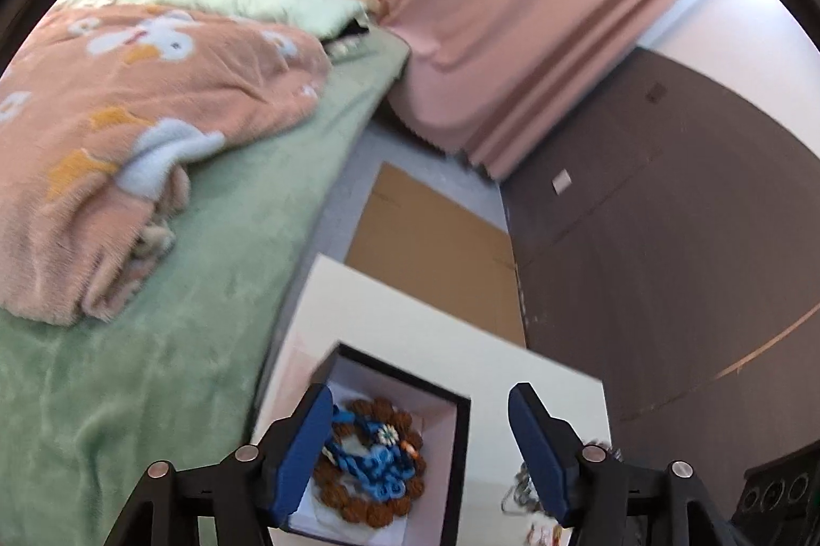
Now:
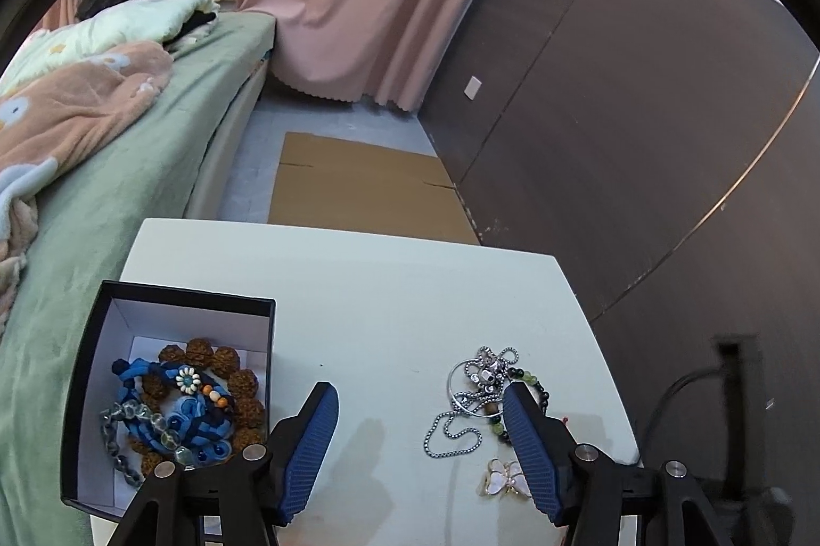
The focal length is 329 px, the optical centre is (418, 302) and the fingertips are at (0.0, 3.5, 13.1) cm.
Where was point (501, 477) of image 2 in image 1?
[538, 534]
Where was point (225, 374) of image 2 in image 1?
[402, 431]
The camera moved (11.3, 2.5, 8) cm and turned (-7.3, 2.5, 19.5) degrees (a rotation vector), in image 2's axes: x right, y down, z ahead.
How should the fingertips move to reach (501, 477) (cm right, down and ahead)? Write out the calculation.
In image 1: (538, 534)
Lens distortion: too large to triangulate
Estimated depth: about 19.4 cm
Right of the camera: about 5.6 cm
Down from the camera: about 11.8 cm
Offset = (right, down, depth) - fingertips = (5.6, 11.8, 19.4) - (0.0, 3.5, 13.1) = (5.6, 8.3, 6.3) cm
If I closed now, would that point be between the fingertips? no
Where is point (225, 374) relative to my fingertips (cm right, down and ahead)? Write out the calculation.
In image 1: (402, 431)
Lens distortion: too large to triangulate
Estimated depth: about 15.8 cm
Right of the camera: about -10.8 cm
Down from the camera: about 4.0 cm
Offset = (right, down, depth) - fingertips = (-10.8, 4.0, 15.8) - (0.0, 3.5, 13.1) = (-10.8, 0.5, 2.7) cm
If I closed now, would that point be between the fingertips? no
